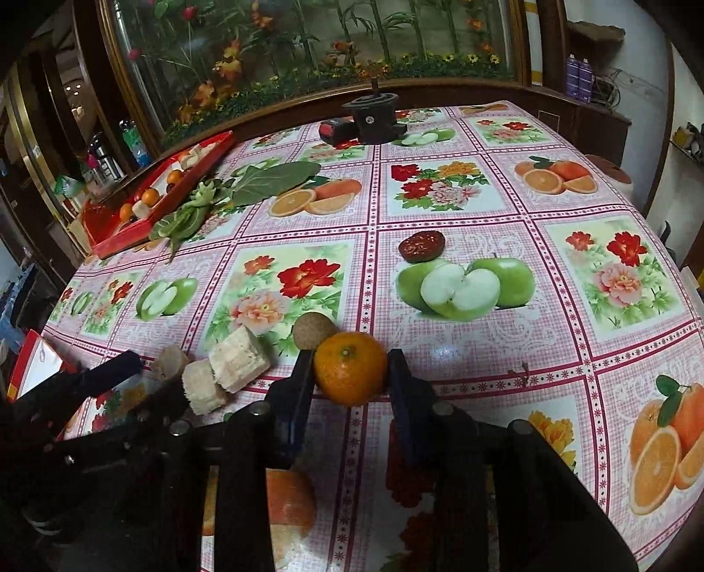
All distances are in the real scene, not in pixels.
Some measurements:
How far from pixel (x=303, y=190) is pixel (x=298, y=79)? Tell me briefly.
Around 40.2 inches.
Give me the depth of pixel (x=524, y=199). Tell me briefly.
7.1 inches, roughly.
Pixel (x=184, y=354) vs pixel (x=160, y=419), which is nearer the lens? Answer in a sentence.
The nearer one is pixel (x=160, y=419).
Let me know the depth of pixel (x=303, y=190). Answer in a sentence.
I'd estimate 10.3 inches.
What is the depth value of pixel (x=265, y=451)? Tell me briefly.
Around 2.5 inches.
